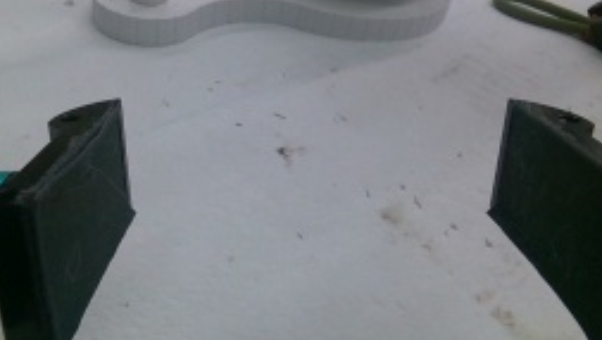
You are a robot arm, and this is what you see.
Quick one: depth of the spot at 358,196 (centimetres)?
21.4 cm.
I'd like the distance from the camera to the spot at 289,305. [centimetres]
17.1 cm.
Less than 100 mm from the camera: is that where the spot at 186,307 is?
No.
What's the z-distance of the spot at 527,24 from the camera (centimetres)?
37.7 cm.
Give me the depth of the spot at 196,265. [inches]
6.9 in.
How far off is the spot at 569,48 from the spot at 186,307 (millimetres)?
323 mm.
